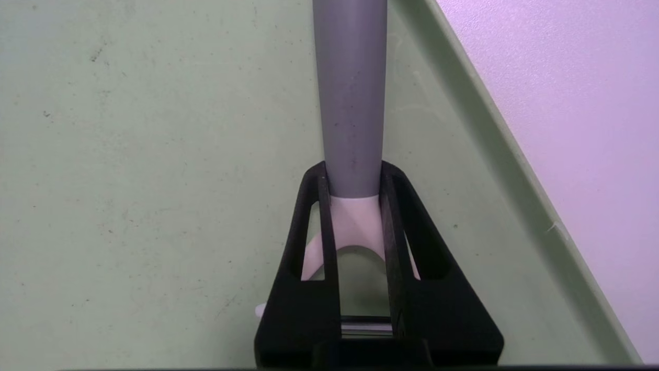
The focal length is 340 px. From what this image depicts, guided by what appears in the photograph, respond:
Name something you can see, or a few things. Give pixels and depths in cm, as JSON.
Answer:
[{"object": "tray", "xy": [124, 153], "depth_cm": 12.8}]

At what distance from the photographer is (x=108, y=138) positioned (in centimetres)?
12.8

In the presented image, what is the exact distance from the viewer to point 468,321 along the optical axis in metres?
0.07

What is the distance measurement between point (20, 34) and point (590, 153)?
22.2 centimetres

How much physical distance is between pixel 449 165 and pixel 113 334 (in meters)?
0.15

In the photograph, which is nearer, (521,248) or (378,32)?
(378,32)

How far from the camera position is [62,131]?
128mm

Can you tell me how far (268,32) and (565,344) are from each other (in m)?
0.17

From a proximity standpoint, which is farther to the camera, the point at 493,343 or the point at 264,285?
the point at 264,285

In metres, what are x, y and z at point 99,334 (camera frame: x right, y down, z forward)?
(-0.096, 0.062, 0.138)

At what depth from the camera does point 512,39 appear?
0.13 metres

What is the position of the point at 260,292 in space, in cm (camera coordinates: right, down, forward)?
(-2.7, 4.3, 13.4)

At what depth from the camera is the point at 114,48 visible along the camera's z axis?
0.406 feet

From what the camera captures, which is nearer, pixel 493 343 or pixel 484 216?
pixel 493 343

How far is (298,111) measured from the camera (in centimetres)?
12.7

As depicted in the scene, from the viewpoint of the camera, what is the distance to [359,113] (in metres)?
0.10

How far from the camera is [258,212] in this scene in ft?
0.43

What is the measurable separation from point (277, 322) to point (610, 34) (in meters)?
0.15
